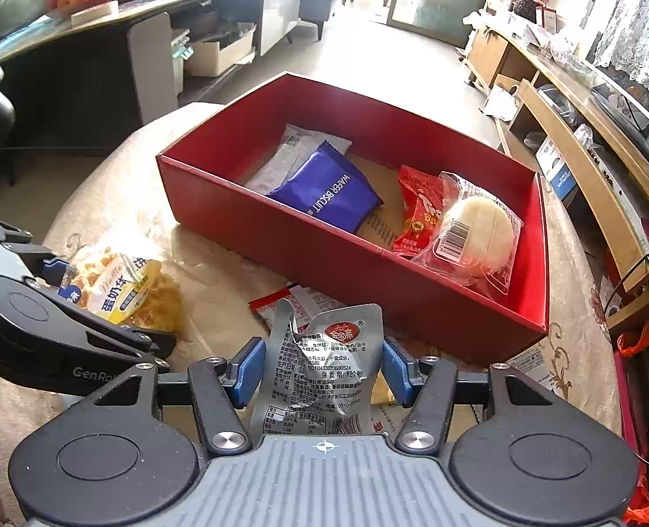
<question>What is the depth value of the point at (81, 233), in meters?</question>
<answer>About 0.228 m</answer>
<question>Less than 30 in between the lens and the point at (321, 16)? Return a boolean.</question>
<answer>False</answer>
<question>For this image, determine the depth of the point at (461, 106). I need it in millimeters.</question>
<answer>About 1135 mm</answer>
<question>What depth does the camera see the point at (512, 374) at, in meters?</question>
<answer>About 0.077 m</answer>
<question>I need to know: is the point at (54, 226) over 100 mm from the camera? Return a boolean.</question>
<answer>True</answer>
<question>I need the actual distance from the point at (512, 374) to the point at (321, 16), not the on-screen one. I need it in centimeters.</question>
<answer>About 171.6 cm</answer>
